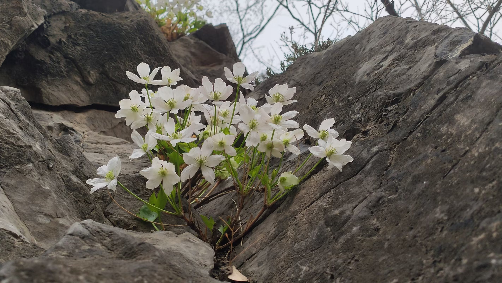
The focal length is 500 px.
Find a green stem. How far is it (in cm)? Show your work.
Position in the image: (145, 201)
Edges: (117, 183), (177, 215)
Size in the image = √((177 − 117)² + (215 − 183)²) = 68 px
True size ≈ 5.7 cm
Depth = focal length × true size / size in the image = 500 × 5.7 / 68 = 41.9 cm
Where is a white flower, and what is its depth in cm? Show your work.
Position in the image: (333, 152)
Edges: (308, 148), (353, 158)
Size in the image = √((353 − 308)² + (158 − 148)²) = 46 px
True size ≈ 3.6 cm
Depth = focal length × true size / size in the image = 500 × 3.6 / 46 = 39.1 cm
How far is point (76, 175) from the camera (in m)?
0.443
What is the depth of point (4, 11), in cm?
60.2
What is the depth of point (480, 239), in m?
0.270
